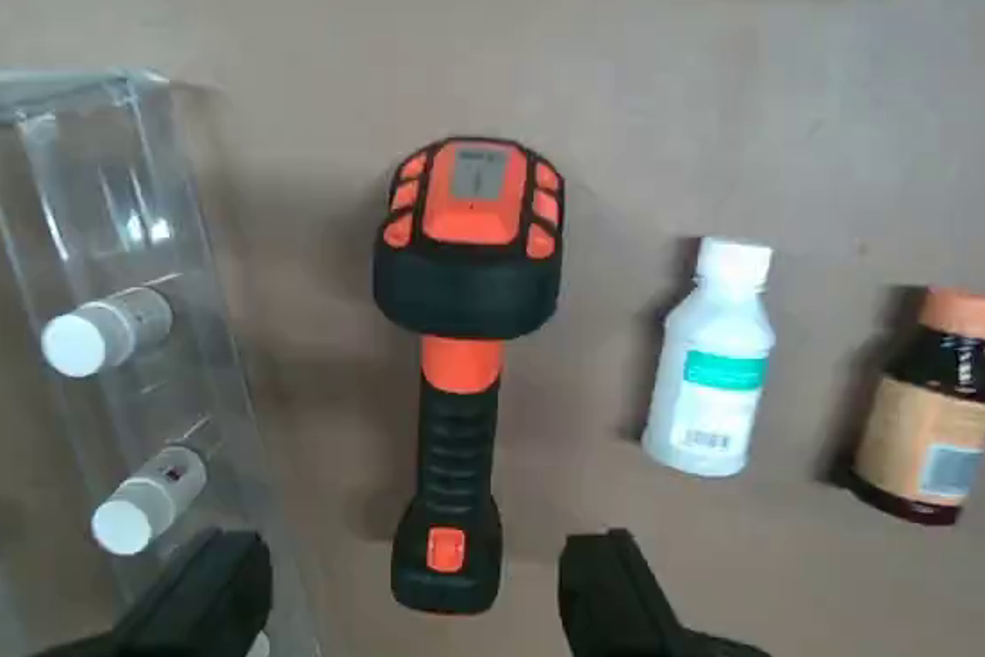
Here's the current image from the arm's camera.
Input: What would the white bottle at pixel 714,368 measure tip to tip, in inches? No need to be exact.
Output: 4 inches
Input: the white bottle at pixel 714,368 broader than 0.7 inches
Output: Yep
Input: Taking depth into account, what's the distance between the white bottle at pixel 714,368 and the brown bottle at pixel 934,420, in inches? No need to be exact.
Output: 4 inches
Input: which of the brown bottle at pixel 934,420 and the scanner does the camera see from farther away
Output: The brown bottle
